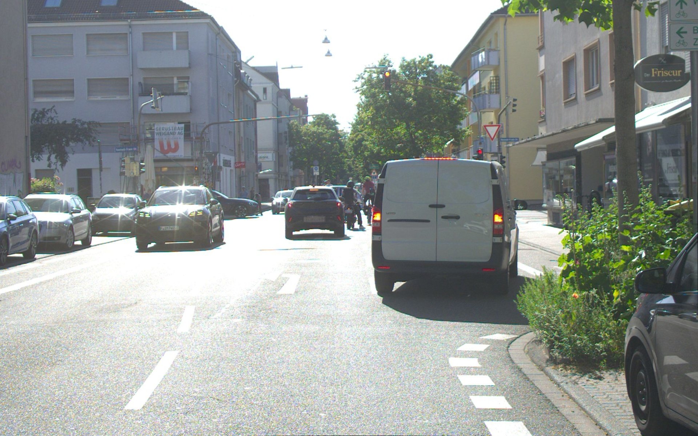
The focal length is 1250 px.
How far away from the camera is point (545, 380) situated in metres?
10.2

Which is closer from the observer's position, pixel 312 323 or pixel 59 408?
pixel 59 408

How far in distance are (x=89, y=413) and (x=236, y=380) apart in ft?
5.39

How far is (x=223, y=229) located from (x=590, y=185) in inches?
492

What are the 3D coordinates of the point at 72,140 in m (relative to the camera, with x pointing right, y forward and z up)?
(-15.82, 71.96, 4.19)

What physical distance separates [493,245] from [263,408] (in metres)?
7.93

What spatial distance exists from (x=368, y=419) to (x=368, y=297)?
353 inches

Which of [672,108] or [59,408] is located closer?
[59,408]

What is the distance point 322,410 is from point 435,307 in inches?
293

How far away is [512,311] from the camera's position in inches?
614

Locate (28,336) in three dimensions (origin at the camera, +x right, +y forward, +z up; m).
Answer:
(-3.44, 13.44, -1.32)

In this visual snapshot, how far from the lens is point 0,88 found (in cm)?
4167

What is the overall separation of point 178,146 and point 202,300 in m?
60.1

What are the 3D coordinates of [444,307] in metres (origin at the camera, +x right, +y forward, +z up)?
(1.25, 16.01, -1.20)

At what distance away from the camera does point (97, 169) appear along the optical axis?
7921 cm

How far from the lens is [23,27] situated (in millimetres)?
44518

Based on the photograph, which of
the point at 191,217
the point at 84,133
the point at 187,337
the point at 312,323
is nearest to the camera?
the point at 187,337

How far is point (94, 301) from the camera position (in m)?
17.8

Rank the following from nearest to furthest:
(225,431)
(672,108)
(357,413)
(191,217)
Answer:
(225,431) < (357,413) < (672,108) < (191,217)

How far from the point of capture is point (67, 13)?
262ft

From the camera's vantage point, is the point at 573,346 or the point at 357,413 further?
the point at 573,346

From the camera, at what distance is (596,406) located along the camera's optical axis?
8864mm

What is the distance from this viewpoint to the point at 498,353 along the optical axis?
11.8 metres
